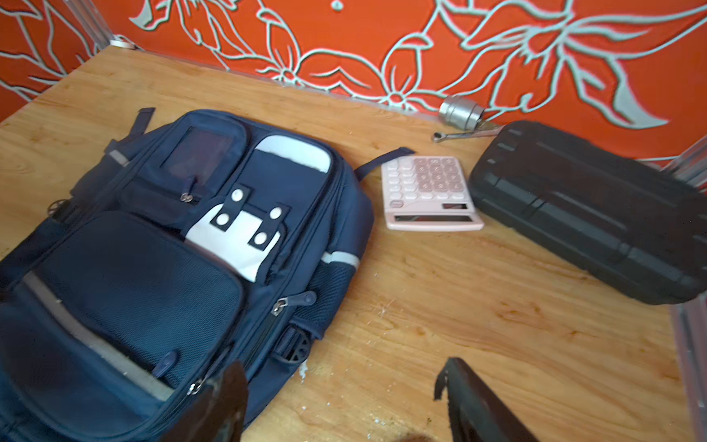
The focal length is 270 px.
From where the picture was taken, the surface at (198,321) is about 10.3 inches away.
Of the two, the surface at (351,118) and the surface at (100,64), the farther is the surface at (100,64).
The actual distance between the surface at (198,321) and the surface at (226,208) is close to 5.2 inches.
